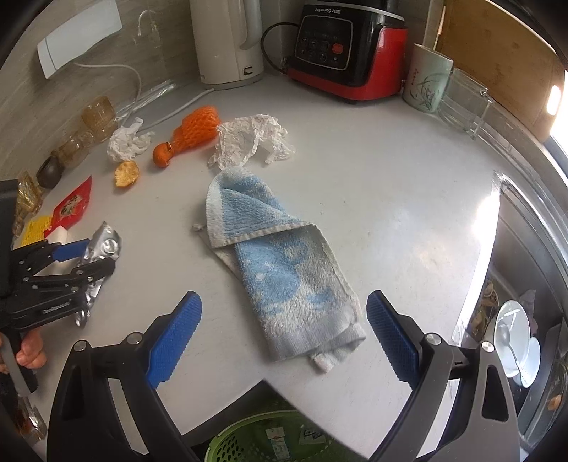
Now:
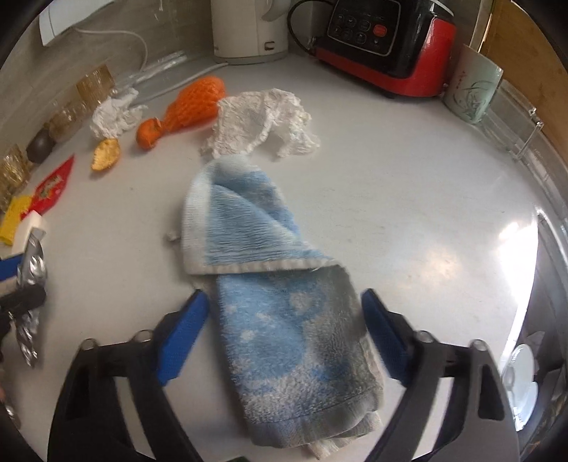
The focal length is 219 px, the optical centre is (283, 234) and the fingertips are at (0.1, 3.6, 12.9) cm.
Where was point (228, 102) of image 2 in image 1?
[224, 127]
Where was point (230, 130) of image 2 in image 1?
[230, 148]
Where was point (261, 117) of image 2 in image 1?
[251, 136]
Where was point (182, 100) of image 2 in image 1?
[187, 127]
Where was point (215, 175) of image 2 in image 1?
[223, 182]
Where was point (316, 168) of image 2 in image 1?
[294, 168]
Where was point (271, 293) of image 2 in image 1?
[272, 250]
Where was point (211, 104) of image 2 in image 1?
[211, 129]
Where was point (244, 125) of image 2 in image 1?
[239, 144]
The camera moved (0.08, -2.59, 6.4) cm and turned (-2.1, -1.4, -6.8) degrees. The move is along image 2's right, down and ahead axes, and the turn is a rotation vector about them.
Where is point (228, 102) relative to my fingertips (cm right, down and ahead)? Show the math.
In image 1: (224, 127)
Lens distortion: too large to triangulate
Depth by eye ~ 16.3 cm
Right of the camera ~ -4.9 cm
Down from the camera ~ -11.6 cm
From the fingertips = (right, down, depth) - fingertips = (-4.9, -11.6, 16.3) - (0.1, 3.6, 12.9) = (-5.0, -15.2, 3.4) cm
Between the fingers? no
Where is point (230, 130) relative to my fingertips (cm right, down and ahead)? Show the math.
In image 1: (230, 148)
Lens distortion: significant, but it mostly cancels in the depth
Without the rotation = (230, 148) rotated by (2.1, 1.4, 6.8) degrees = (246, 134)
Disparity in x = 246 - 230 = 16 px
Pixels from centre = 246 - 283 = -37 px
Depth = (focal length * move right - pixels from centre * move ahead) / disparity = (219 * 0.08 - (-37) * 6.4) / 16 = (17.52 - (-236.8)) / 16 = 254.32 / 16 = 15.9 cm
Right of the camera ~ -4.3 cm
Down from the camera ~ -8.3 cm
From the fingertips = (right, down, depth) - fingertips = (-4.3, -8.3, 15.9) - (0.1, 3.6, 12.9) = (-4.4, -11.9, 3.0) cm
Between the fingers? no
